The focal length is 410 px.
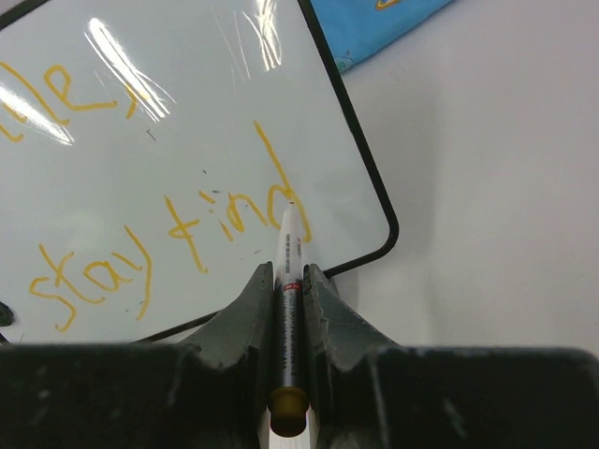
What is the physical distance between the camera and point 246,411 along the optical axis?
0.062 m

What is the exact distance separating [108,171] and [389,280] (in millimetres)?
204

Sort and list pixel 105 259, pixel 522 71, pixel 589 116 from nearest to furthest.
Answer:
1. pixel 105 259
2. pixel 589 116
3. pixel 522 71

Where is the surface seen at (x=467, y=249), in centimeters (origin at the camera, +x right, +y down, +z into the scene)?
(11.8, 1.7, 28.4)

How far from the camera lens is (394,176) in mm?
328

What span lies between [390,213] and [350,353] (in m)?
0.193

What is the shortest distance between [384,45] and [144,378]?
1.328ft

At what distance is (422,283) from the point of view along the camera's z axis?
285 millimetres

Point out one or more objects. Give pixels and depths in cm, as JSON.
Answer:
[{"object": "thin marker", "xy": [289, 244], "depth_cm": 16.6}]

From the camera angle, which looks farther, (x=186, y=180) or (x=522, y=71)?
(x=522, y=71)

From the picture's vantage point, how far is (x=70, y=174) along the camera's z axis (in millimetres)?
248

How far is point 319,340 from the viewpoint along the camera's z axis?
0.080m

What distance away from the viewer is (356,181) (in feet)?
0.812

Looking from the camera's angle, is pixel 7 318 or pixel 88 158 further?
pixel 7 318

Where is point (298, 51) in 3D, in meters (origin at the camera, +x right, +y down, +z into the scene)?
(-0.001, -0.092, 0.216)

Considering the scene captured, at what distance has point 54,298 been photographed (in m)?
0.289

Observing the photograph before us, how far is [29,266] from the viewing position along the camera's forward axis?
0.910ft

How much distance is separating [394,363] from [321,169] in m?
0.216
